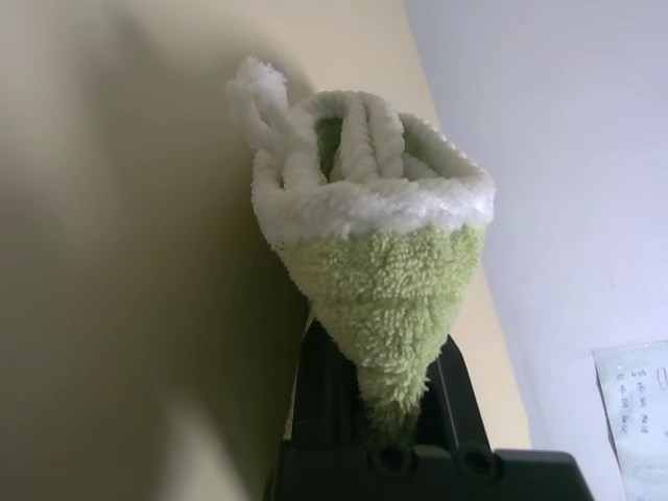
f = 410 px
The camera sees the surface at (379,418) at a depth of 8 centimetres.
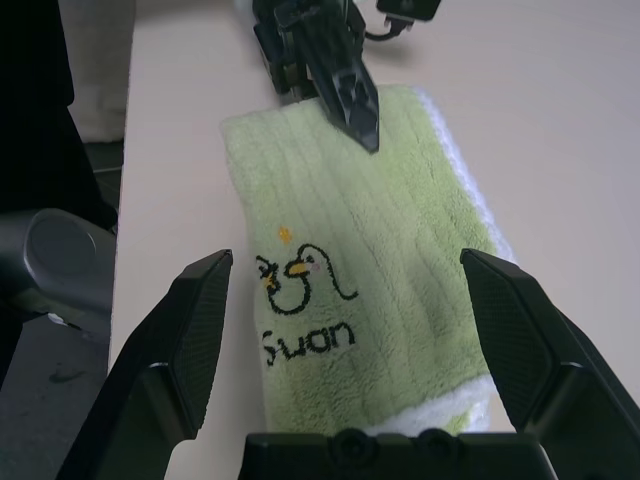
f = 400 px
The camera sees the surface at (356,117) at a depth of 21 centimetres.
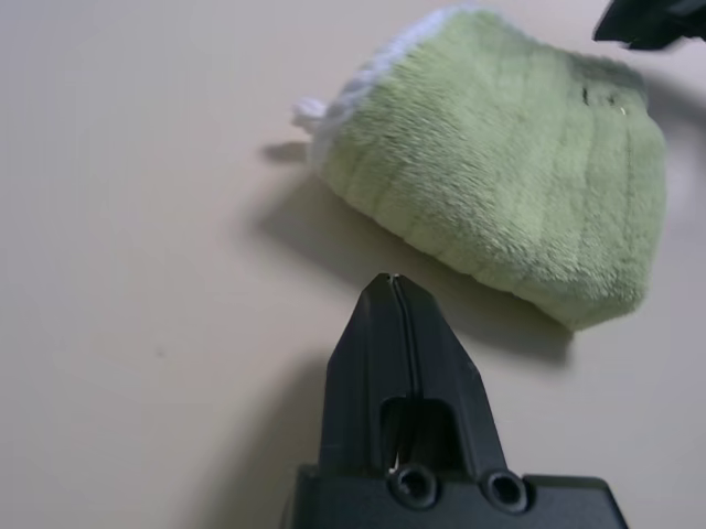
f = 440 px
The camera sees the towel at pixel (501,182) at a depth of 16 centimetres.
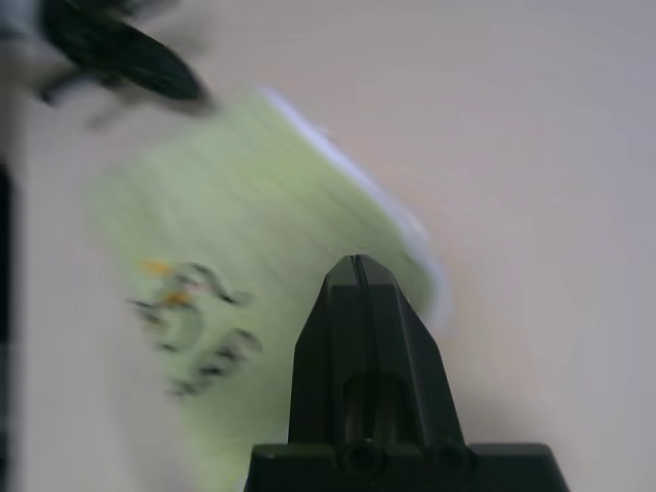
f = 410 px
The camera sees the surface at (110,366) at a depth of 19 centimetres.
